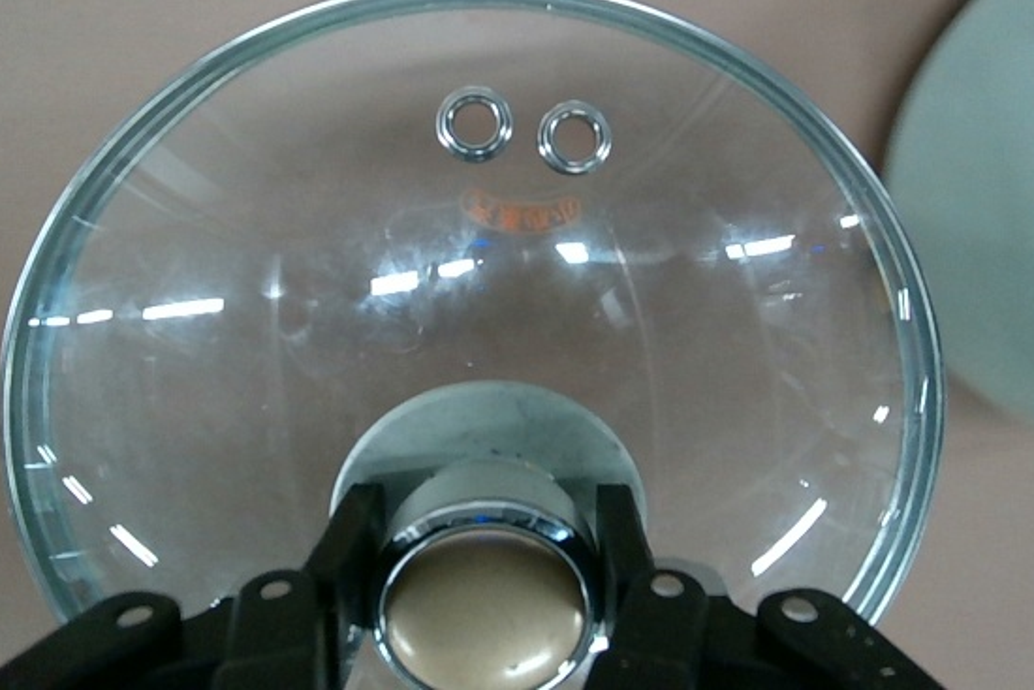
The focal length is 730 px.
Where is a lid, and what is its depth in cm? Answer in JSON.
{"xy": [412, 190], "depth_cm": 26.4}
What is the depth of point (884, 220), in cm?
20.8
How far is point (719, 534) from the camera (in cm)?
24.0
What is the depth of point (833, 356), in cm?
23.1
